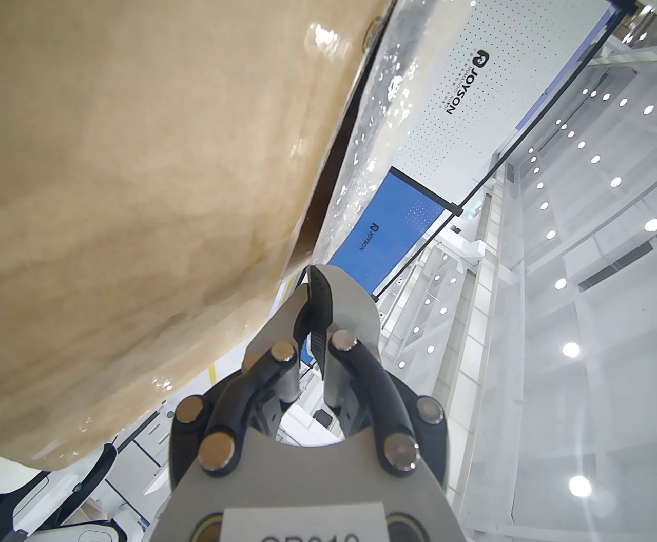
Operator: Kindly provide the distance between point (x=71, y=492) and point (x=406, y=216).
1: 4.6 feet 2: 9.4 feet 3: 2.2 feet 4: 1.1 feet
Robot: 2
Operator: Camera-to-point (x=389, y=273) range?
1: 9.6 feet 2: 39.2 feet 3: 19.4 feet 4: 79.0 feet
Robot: 1
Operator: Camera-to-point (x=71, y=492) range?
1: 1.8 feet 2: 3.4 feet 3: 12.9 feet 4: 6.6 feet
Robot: 2
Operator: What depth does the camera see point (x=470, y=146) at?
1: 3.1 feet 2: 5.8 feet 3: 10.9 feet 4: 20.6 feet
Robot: 2
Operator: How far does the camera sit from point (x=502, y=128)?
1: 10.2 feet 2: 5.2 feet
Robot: 2
